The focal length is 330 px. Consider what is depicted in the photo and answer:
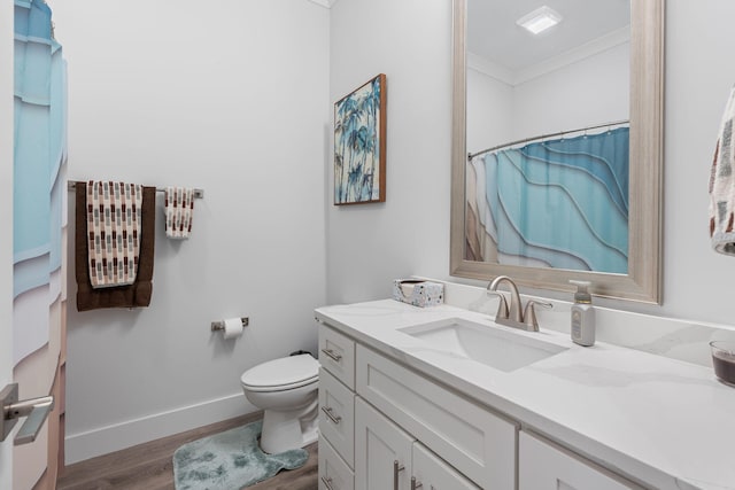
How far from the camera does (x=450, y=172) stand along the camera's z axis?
142 cm

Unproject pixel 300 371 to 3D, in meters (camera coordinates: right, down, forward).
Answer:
(-0.36, 0.68, 1.78)

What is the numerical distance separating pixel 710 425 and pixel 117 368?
2.25m

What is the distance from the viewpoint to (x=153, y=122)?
1.80m

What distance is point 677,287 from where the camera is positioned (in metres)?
0.82

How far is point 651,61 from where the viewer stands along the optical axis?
2.80 ft

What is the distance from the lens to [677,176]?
2.71ft

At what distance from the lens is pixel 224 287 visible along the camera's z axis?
202 cm

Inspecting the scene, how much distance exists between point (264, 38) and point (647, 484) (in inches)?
101

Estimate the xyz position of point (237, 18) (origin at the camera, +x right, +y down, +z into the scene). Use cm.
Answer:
(-79, -138, 202)

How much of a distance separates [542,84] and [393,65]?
0.87 m

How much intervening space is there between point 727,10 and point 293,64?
81.6 inches

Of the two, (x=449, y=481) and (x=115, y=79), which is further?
(x=115, y=79)

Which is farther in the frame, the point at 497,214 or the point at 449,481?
the point at 497,214

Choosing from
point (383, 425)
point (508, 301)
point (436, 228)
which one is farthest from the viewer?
point (436, 228)

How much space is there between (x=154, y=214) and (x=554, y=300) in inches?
74.1

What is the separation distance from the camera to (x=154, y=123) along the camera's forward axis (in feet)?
5.93

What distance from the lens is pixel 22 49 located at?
0.91m

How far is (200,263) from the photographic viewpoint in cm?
195

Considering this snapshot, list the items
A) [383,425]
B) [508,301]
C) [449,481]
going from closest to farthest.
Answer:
[449,481] < [383,425] < [508,301]

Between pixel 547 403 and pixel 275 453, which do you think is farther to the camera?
pixel 275 453

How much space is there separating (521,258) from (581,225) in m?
0.22

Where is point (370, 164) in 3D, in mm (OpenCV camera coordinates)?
(16, -448, 1851)
